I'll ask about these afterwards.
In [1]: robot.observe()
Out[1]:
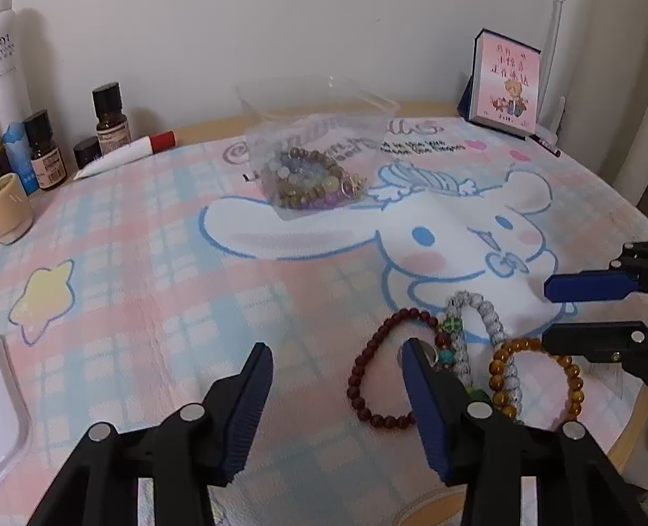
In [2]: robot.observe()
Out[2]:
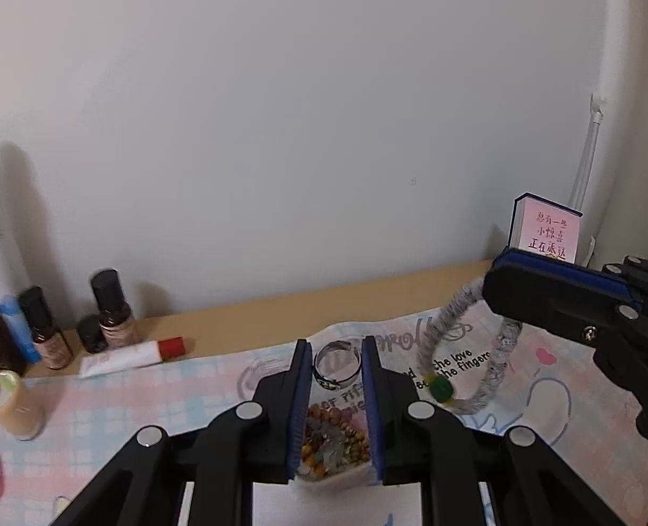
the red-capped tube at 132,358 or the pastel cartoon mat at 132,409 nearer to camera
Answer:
the pastel cartoon mat
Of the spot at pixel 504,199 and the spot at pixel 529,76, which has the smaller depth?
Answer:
the spot at pixel 529,76
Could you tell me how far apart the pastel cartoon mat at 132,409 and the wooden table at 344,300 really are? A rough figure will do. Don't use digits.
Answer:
eleven inches
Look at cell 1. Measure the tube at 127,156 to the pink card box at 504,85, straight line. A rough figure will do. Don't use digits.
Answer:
twenty inches
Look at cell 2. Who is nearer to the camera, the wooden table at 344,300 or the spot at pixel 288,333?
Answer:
the spot at pixel 288,333
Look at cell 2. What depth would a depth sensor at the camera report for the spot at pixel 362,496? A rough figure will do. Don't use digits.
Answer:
eight inches
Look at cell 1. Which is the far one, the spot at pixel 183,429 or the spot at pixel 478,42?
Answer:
the spot at pixel 478,42
